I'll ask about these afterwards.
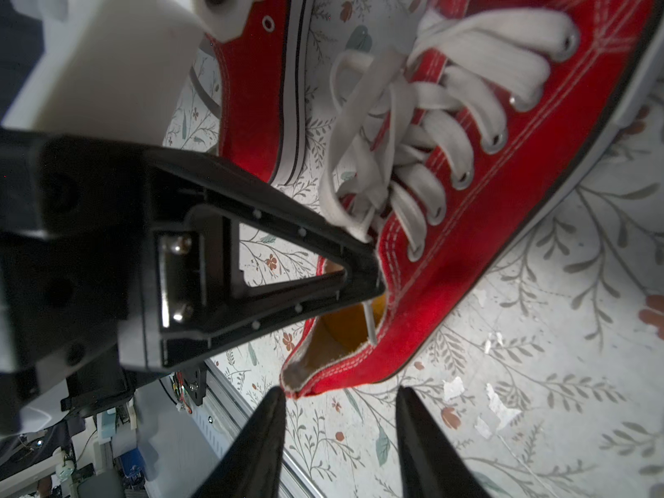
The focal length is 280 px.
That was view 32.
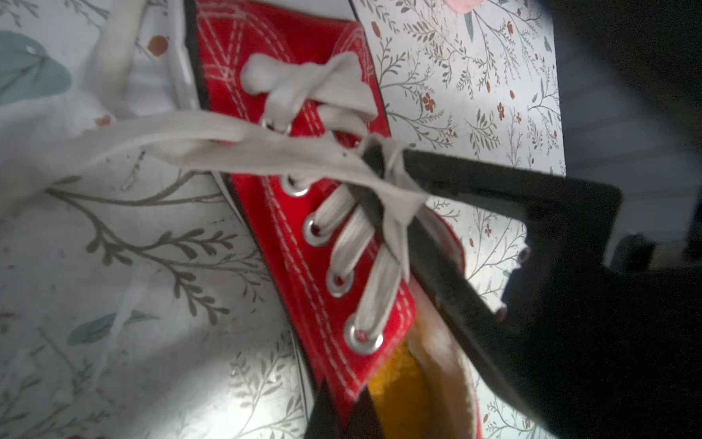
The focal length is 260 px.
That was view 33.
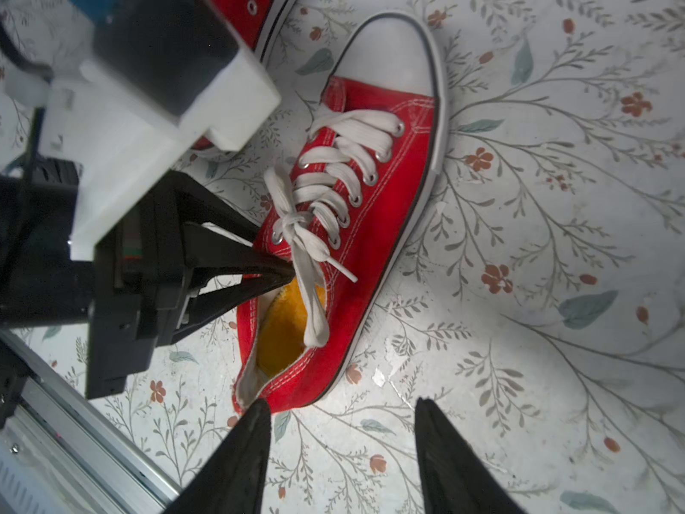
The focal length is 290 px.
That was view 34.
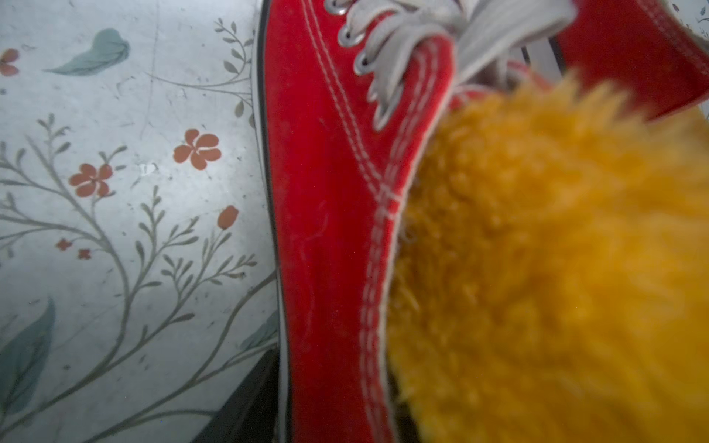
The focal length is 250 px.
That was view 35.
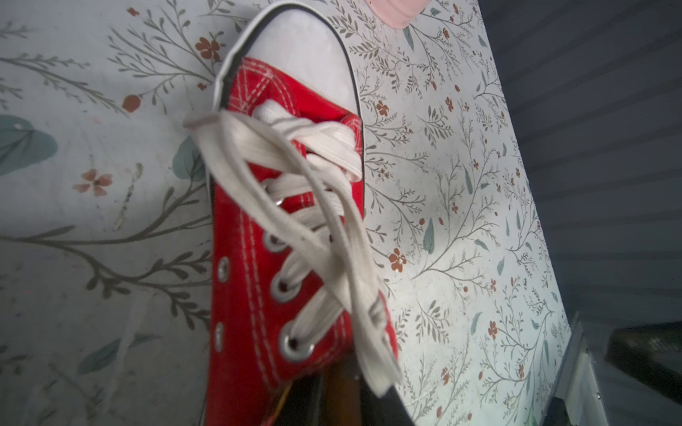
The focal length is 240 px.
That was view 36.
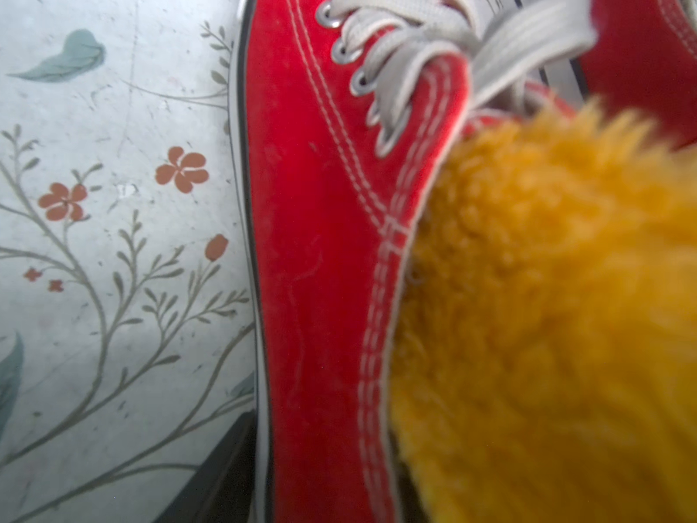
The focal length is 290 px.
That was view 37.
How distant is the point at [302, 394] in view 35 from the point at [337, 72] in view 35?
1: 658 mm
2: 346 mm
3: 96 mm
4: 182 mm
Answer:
3
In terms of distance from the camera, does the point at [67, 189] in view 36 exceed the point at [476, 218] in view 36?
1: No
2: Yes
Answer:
1
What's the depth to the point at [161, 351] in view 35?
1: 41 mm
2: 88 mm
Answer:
2
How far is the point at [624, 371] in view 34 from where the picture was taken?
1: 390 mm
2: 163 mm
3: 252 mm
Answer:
2
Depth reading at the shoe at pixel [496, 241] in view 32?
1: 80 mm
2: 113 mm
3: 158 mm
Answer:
2
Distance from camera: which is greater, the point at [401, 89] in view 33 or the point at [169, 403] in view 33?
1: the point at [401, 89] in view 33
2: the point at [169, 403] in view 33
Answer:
1
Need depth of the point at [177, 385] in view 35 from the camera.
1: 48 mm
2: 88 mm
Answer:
2
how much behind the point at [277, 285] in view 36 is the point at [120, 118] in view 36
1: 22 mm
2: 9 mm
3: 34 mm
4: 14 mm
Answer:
3
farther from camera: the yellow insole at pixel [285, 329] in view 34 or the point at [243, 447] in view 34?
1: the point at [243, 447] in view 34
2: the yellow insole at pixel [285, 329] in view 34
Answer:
2
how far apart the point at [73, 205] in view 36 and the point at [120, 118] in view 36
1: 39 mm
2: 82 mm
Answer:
1
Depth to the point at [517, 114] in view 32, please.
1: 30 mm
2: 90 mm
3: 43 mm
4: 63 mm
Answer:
2
